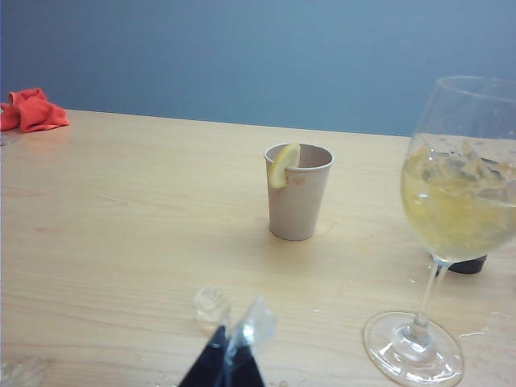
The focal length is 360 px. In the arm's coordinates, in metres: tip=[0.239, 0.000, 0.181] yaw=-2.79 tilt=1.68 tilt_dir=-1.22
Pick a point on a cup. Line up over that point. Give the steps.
Cup: pixel (294, 203)
Going straight down, the gripper lands: below the picture
Offset right in the picture ≈ 0.040 m
Offset up in the picture ≈ 0.274 m
Picture right, in the arm's axes = (cos(yaw), sin(yaw)) = (cos(-2.79), sin(-2.79)) = (-0.939, -0.344)
Picture up, in the arm's axes = (-sin(yaw), cos(yaw)) = (0.344, -0.939)
Move = offset right × picture right + offset up × picture up = 0.040 × (-0.939, -0.344) + 0.274 × (0.344, -0.939) = (0.057, -0.271) m
New position = tip + move = (0.239, 0.000) + (0.057, -0.271) = (0.296, -0.271) m
Length of the move = √(0.057² + (-0.271)²) = 0.277 m
Lined up before the move (within 0.02 m)? 0.277 ≥ 0.02, so no
